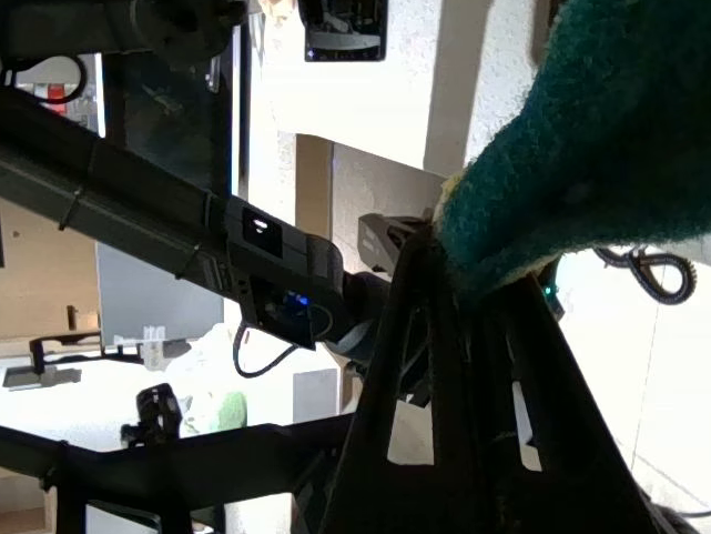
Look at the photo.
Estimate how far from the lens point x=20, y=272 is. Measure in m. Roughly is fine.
In camera coordinates, point x=20, y=272 has a depth of 3.36 m.

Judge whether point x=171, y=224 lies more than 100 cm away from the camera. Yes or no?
No.

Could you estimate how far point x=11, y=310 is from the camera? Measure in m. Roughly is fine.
The estimated depth of point x=11, y=310 from the camera is 3.40 m.

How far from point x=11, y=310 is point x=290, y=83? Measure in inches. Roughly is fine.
The 3D distance between point x=290, y=83 and point x=11, y=310 comes to 107 in.

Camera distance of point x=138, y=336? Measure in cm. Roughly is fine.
From the viewpoint of this photo, point x=138, y=336 is 192 cm away.

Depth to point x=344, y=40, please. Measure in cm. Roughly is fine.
The distance between the lens and point x=344, y=40 is 91 cm.

